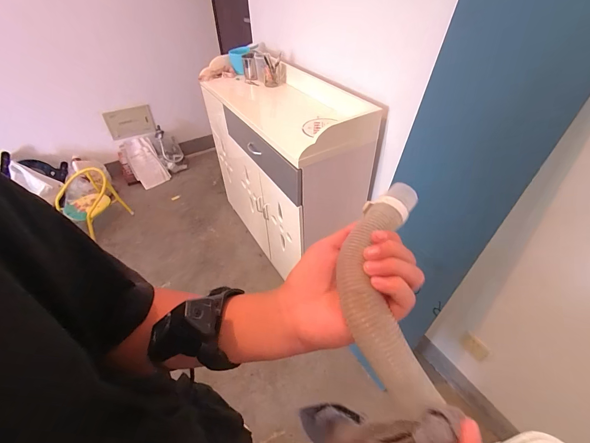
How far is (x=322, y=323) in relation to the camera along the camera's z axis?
0.239m

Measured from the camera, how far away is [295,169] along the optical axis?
0.932 m

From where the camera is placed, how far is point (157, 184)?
2247 millimetres

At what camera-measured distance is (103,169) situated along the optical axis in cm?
216.0

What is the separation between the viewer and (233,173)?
1619 mm

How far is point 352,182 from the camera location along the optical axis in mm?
1069

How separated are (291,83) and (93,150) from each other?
1684 mm

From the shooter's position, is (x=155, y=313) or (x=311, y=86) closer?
(x=155, y=313)

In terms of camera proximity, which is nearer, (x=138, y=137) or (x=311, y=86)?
(x=311, y=86)

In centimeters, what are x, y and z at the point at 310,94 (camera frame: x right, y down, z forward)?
(6.4, -52.6, 123.3)

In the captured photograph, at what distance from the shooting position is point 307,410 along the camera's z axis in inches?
15.40

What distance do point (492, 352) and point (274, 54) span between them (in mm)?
1453

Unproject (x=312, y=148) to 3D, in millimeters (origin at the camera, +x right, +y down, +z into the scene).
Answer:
(51, -217, 889)

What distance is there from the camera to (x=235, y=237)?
6.172 ft

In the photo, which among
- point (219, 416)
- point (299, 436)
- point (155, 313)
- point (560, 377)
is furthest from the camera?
point (299, 436)

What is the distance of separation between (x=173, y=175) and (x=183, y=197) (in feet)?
0.988

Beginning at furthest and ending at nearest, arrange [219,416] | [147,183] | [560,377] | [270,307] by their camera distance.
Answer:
[147,183] → [560,377] → [219,416] → [270,307]

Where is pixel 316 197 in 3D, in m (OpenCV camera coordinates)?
(0.083, -0.093, 1.152)

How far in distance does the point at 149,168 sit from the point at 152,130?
31.1 centimetres

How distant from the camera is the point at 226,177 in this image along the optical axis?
5.912ft

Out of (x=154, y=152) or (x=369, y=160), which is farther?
(x=154, y=152)

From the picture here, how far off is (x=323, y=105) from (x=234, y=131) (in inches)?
16.76

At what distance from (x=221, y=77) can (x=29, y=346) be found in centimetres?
147.5
